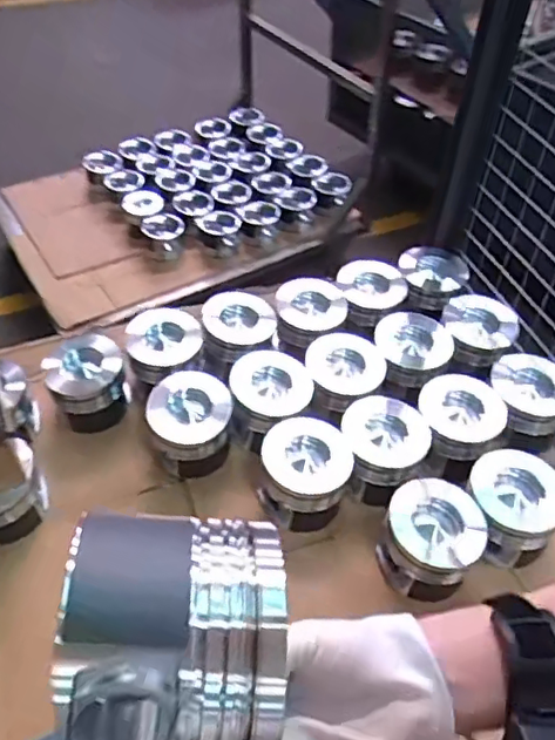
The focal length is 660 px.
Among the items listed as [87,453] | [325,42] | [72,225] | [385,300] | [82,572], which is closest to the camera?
[82,572]

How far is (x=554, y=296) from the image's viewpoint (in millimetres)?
953

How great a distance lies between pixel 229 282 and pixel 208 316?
0.90 m

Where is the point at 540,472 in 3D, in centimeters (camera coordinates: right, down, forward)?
(32.7, 12.5, 85.5)

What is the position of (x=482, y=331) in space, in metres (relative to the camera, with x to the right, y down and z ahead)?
(0.322, -0.063, 1.054)

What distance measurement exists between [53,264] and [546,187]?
145.5 cm

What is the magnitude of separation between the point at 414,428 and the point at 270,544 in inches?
23.75

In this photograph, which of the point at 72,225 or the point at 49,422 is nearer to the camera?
the point at 49,422

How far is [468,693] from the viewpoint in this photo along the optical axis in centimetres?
38.1

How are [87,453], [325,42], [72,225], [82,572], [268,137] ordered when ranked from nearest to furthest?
[82,572]
[87,453]
[72,225]
[268,137]
[325,42]

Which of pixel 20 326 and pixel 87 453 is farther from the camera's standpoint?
pixel 20 326

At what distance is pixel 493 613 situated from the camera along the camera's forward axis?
15.30 inches

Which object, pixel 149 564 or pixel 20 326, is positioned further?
pixel 20 326

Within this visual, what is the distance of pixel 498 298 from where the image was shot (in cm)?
106.8

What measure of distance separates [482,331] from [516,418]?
0.17 m

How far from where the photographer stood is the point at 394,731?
0.36m

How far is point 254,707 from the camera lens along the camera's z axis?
30.5cm

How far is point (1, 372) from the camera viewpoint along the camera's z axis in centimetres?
93.0

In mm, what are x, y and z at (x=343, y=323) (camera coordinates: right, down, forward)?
(104, -77, 1060)

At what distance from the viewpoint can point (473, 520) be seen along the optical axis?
2.750ft

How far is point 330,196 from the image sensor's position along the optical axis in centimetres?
203.0

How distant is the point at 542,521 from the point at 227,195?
146.2 centimetres

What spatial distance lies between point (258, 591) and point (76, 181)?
1949 mm
